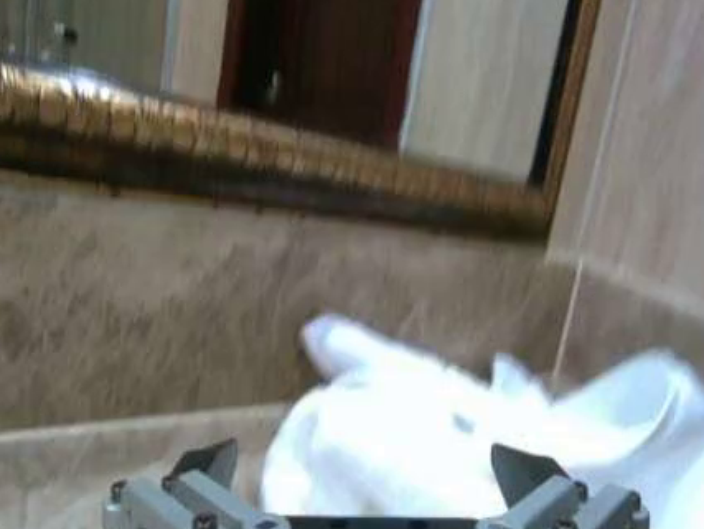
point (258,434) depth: 384 mm.
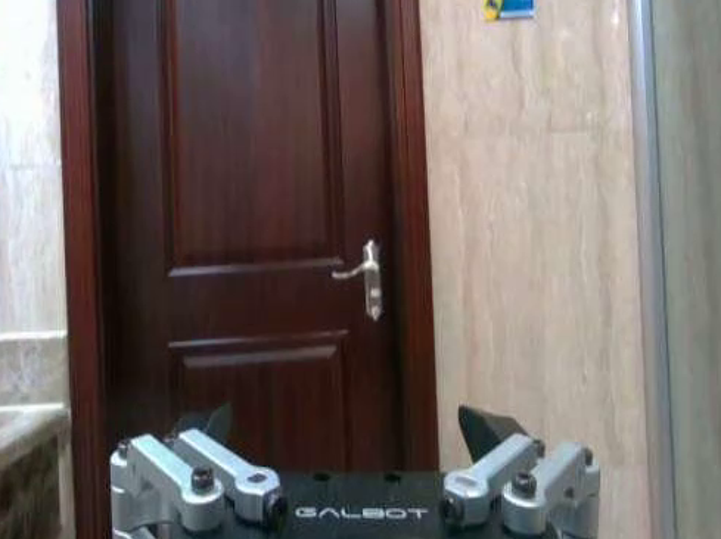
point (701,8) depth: 1097 mm.
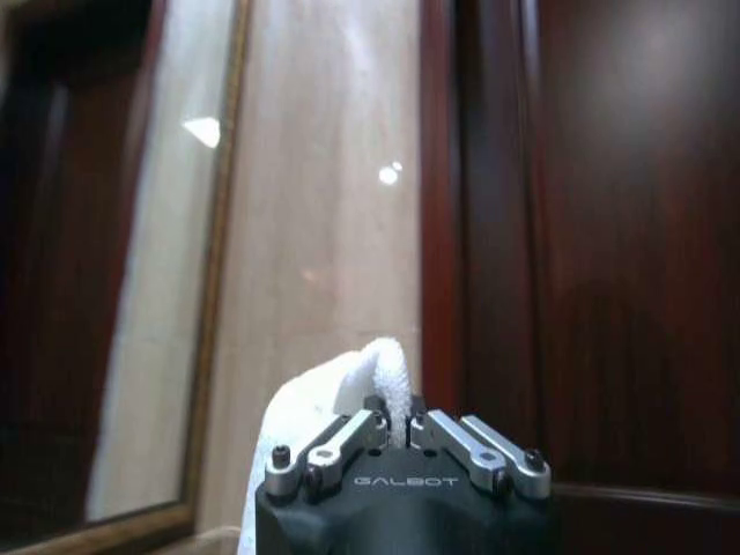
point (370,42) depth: 826 mm.
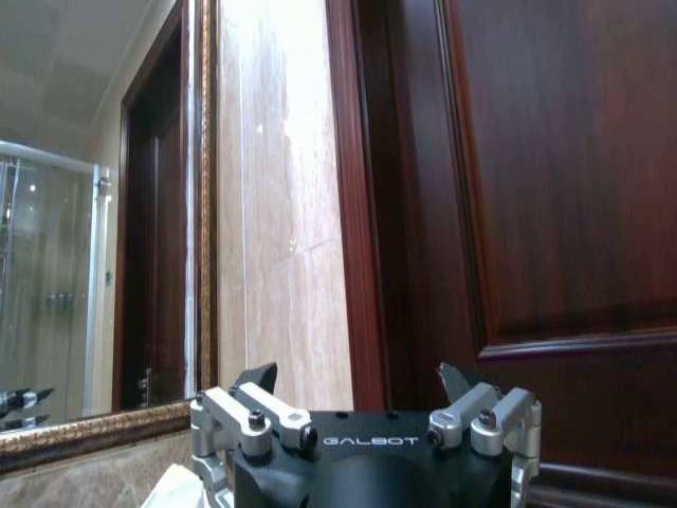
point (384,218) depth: 638 mm.
